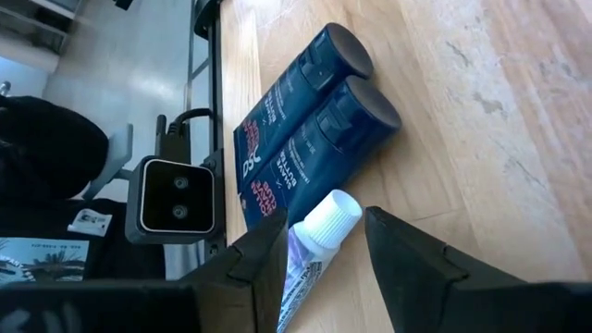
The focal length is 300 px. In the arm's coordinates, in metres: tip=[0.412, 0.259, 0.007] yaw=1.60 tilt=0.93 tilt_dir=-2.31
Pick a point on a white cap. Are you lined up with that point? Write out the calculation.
White cap: pixel (335, 215)
Where the gripper would land if lowered vertically: (333, 219)
Error right in the picture ≈ 0.000 m
Error up in the picture ≈ 0.002 m
Picture right, in the arm's axes = (cos(yaw), sin(yaw)) = (cos(1.60), sin(1.60)) = (-0.029, 1.000)
Picture up, in the arm's axes = (-sin(yaw), cos(yaw)) = (-1.000, -0.029)
Move = error right * picture right + error up * picture up = 0.000 * (-0.029, 1.000) + 0.002 * (-1.000, -0.029) = (-0.002, 0.000) m
Target = tip + move = (0.412, 0.259) + (-0.002, 0.000) = (0.410, 0.259) m
Distance to move = sqrt((-0.002)^2 + 0.000^2) = 0.002 m
Lined up (within 0.02 m)? 0.002 < 0.02, so yes
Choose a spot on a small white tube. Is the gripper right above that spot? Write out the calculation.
Small white tube: pixel (310, 250)
Where the gripper would land if lowered vertically: (333, 219)
Error right in the picture ≈ -0.010 m
Error up in the picture ≈ -0.012 m
Picture right, in the arm's axes = (cos(yaw), sin(yaw)) = (cos(1.60), sin(1.60)) = (-0.029, 1.000)
Picture up, in the arm's axes = (-sin(yaw), cos(yaw)) = (-1.000, -0.029)
Move = error right * picture right + error up * picture up = -0.010 * (-0.029, 1.000) + (-0.012) * (-1.000, -0.029) = (0.012, -0.010) m
Target = tip + move = (0.412, 0.259) + (0.012, -0.010) = (0.424, 0.249) m
Distance to move = sqrt(0.012^2 + (-0.010)^2) = 0.016 m
Lined up (within 0.02 m)? 0.016 < 0.02, so yes
